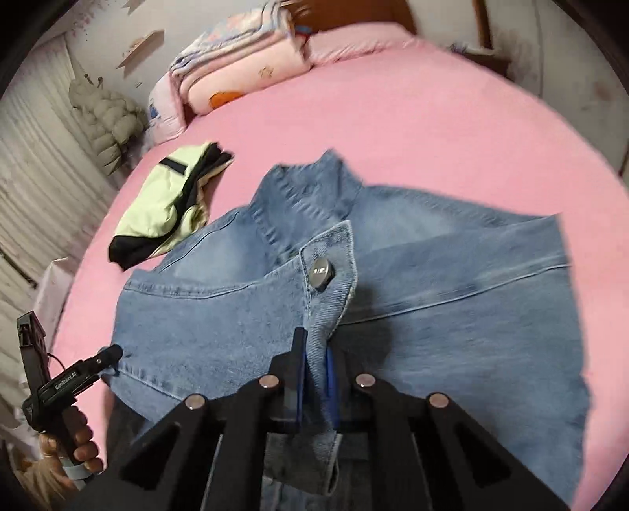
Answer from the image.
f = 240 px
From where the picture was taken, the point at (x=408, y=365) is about 0.171 m away.
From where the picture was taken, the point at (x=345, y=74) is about 0.671 m away.
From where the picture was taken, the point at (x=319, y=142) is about 0.404 m away.
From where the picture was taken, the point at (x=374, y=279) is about 0.223 m away.
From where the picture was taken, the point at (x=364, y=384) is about 0.073 m away.
